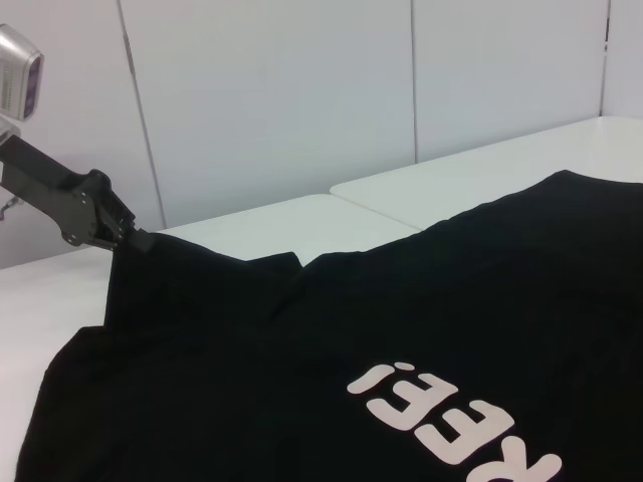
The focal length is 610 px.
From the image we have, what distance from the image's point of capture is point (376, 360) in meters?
0.430

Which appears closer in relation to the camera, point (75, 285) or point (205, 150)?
point (75, 285)

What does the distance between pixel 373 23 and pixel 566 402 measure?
63.6 cm

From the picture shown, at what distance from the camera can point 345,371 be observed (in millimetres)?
422

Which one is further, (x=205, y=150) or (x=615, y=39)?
(x=615, y=39)

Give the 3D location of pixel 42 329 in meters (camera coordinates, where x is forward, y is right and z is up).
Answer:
(0.541, -0.251, -0.077)

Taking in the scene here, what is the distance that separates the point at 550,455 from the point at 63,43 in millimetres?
669

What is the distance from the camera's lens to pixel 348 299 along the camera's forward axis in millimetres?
521

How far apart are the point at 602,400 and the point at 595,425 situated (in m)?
0.026

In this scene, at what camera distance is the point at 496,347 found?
1.415 feet

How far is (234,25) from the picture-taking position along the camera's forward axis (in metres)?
0.781

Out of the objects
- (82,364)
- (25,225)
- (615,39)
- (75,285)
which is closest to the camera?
(82,364)

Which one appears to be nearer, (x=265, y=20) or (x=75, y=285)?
(x=75, y=285)

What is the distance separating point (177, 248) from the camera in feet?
1.757

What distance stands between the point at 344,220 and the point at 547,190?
0.251 m

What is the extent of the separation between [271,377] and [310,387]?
0.101 feet

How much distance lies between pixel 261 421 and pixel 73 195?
0.288 meters

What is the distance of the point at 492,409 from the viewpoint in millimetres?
369

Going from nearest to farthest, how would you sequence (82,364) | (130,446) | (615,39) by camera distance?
1. (130,446)
2. (82,364)
3. (615,39)

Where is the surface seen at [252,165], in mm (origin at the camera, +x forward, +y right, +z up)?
(848, -105, 108)

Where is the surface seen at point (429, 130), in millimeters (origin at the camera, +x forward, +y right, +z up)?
(949, 158, 175)

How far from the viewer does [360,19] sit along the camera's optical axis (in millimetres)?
845

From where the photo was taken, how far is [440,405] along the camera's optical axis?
0.378 m
